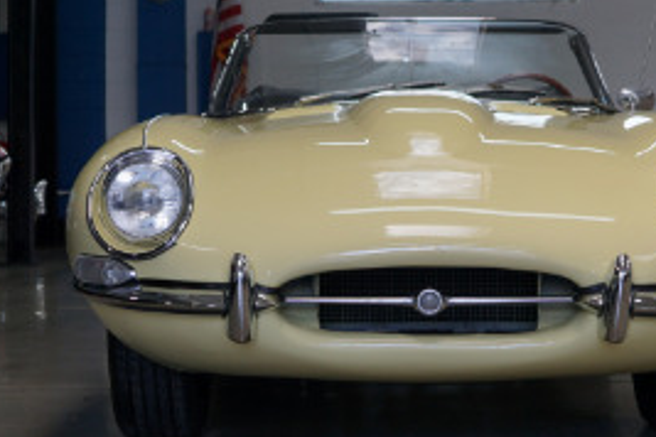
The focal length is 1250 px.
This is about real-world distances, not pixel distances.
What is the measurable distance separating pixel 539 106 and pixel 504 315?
37.8 inches

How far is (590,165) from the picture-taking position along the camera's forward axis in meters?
2.70

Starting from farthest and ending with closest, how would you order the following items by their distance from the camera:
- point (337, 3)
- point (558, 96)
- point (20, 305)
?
point (337, 3), point (20, 305), point (558, 96)

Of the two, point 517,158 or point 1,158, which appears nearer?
point 517,158

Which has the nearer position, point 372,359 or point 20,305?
point 372,359

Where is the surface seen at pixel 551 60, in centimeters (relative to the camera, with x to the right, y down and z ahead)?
(71, -50, 391)

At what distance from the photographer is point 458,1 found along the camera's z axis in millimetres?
10781

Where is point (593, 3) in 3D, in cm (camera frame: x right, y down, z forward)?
(232, -188, 1072)

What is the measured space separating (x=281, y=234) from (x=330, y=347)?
0.81 ft

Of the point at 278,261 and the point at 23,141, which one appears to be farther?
the point at 23,141

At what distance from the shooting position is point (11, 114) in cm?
796

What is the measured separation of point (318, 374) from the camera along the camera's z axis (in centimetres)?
258

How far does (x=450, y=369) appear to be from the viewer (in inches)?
99.8

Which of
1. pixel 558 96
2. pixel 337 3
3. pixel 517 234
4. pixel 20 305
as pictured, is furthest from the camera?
pixel 337 3

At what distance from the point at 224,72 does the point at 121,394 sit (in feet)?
3.72

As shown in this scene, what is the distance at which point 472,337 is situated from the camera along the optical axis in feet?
8.37

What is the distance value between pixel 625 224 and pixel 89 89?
8.91 metres

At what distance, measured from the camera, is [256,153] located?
2.78m

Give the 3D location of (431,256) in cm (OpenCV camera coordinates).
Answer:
(20, 7, 248)

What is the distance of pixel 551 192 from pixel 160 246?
0.82 meters

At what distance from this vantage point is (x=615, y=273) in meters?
2.52

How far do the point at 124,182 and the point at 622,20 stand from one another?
867 centimetres

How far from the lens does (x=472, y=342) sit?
2.54 metres
